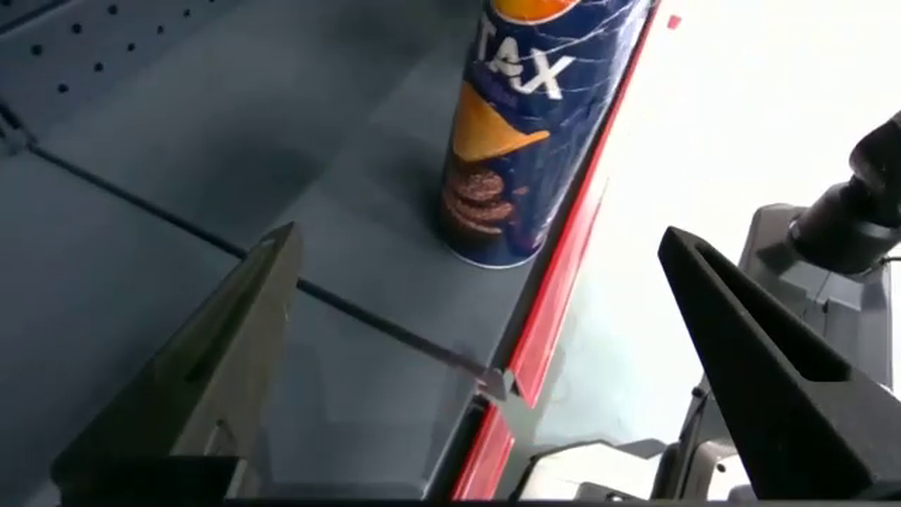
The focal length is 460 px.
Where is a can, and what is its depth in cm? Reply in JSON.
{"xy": [549, 54], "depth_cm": 14.6}
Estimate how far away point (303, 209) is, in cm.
25.4
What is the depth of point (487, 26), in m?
0.15
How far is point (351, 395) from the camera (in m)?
0.20
